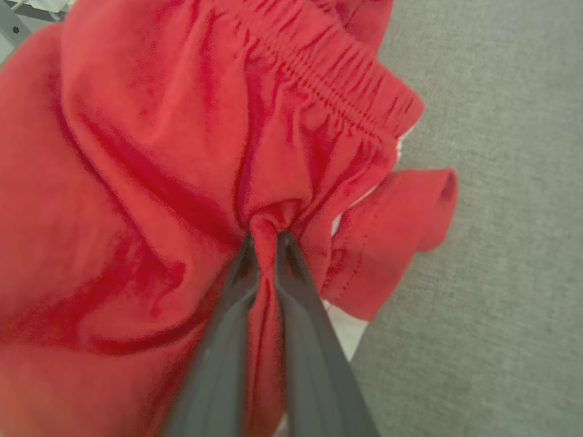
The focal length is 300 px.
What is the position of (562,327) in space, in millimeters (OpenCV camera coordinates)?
(81, 33, 90)

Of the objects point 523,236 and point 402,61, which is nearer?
point 523,236

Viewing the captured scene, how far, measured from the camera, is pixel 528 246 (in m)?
0.099

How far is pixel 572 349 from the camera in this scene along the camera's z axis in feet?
0.287

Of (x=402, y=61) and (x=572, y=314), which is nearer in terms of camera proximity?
(x=572, y=314)

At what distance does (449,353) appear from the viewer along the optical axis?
0.088m

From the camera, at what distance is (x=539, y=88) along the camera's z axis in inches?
4.92

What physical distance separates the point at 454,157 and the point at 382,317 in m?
0.065

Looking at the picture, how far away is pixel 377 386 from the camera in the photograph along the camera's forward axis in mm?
85

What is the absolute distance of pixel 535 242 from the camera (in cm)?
10.0

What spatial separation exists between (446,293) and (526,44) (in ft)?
0.393

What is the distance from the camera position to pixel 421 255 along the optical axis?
0.099m

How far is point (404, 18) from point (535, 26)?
2.29 inches

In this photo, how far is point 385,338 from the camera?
8.9 cm

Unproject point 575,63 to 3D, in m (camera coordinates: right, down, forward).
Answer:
(0.119, -0.065, 0.131)

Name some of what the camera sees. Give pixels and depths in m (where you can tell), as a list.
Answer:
- elastic waistband [324, 77]
- grey table [534, 213]: 0.104 m
- red shorts [116, 182]

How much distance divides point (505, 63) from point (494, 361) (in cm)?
11.9

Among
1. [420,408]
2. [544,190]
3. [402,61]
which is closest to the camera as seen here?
[420,408]
